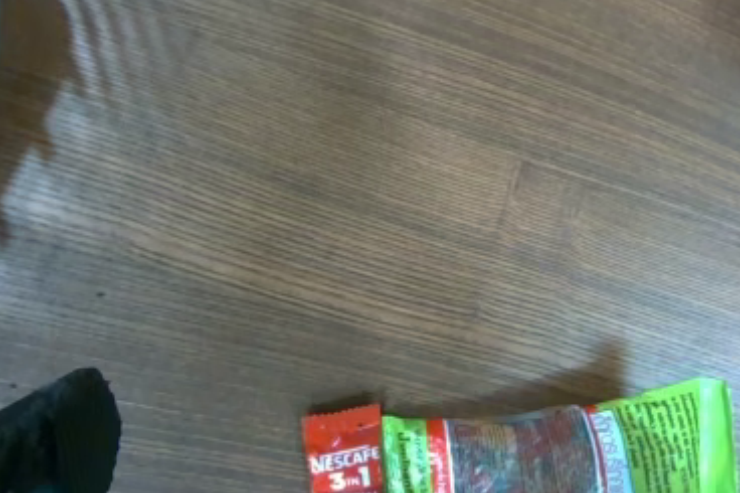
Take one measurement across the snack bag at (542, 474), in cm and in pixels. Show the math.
Physical size ~ 16.1 cm
Endpoints: (386, 492), (734, 454)
Apparent size = sqrt((734 - 386)**2 + (492 - 454)**2) = 350 px
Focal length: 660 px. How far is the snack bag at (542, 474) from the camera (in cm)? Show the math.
Depth = focal length * physical size / apparent size = 660 * 16.1 / 350 = 30.4 cm
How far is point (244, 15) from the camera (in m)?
0.297
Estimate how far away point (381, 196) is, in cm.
30.8
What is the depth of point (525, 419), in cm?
31.1
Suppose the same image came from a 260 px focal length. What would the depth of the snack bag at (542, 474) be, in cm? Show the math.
Depth = focal length * physical size / apparent size = 260 * 16.1 / 350 = 12.0 cm
